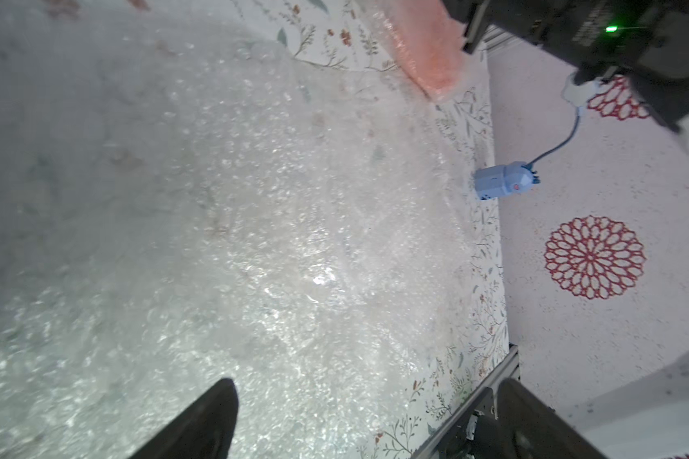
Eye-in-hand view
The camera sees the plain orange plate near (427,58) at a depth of 38.0 cm.
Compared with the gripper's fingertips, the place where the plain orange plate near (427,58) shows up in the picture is higher.
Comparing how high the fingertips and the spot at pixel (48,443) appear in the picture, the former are higher.
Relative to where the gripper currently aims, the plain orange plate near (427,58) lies 7.5 cm to the right and 12.4 cm up.
